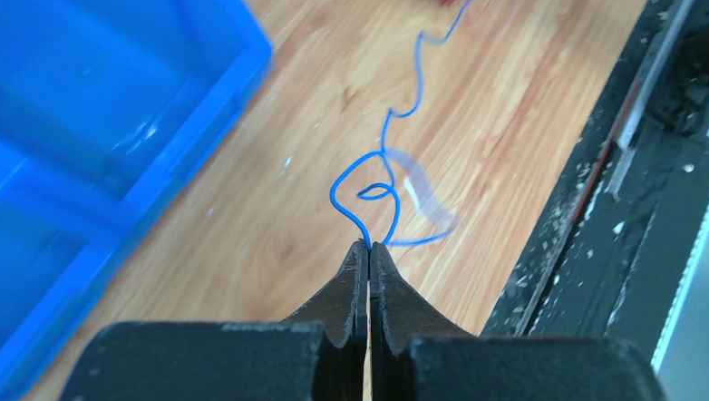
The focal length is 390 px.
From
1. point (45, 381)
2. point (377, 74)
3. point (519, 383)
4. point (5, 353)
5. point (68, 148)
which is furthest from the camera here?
point (377, 74)

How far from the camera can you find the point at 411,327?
7.4 centimetres

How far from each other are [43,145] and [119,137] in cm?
4.9

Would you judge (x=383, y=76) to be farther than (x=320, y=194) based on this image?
Yes

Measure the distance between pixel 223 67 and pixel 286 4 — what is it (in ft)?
0.277

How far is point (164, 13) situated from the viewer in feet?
0.925

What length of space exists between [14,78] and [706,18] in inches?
25.93

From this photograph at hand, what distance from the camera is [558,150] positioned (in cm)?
36.5

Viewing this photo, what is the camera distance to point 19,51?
0.295m

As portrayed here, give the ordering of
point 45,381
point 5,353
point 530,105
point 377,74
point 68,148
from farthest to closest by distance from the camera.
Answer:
point 530,105
point 377,74
point 68,148
point 45,381
point 5,353

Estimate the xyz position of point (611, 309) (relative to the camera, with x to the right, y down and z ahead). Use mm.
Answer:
(233, 99, 341)

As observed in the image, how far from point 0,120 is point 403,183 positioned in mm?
297

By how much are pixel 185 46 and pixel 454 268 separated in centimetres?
28.0

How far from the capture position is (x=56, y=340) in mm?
241

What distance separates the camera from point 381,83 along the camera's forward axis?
34.4 cm

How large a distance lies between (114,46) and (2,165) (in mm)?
165

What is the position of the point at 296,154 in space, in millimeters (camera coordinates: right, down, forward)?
(-46, -37, 320)

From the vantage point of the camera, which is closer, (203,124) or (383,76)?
(203,124)

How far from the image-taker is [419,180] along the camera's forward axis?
1.101 ft

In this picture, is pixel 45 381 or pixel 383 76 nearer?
pixel 45 381

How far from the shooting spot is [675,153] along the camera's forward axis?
383 mm

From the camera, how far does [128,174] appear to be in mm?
294

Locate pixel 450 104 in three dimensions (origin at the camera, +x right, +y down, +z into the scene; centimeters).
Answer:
(8.7, -8.7, 35.3)
